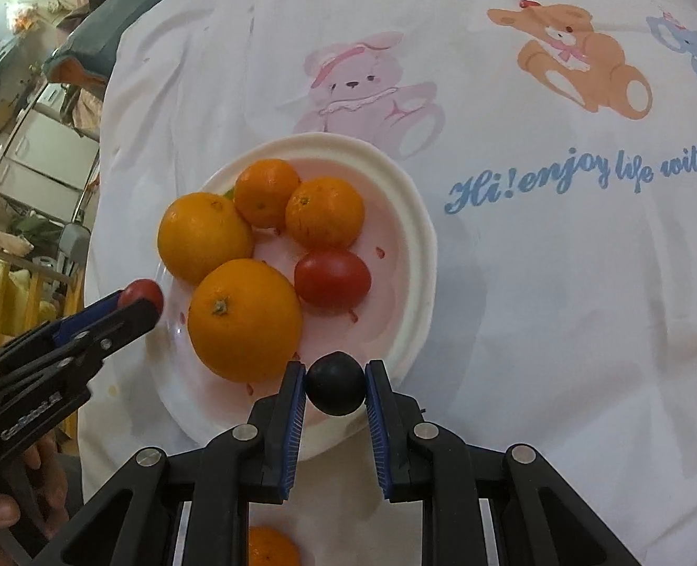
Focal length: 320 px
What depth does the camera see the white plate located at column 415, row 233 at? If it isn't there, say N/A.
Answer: roughly 5.8in
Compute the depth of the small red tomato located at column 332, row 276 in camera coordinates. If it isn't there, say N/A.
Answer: roughly 6.1in
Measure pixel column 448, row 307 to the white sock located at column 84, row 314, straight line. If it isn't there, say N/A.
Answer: N/A
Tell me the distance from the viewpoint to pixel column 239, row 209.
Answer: roughly 7.4in
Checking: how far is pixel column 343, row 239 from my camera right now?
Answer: roughly 6.6in
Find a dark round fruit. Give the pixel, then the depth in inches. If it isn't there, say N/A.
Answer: column 336, row 382, 4.3in
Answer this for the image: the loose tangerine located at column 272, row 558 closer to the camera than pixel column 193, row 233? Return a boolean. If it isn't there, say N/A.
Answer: true
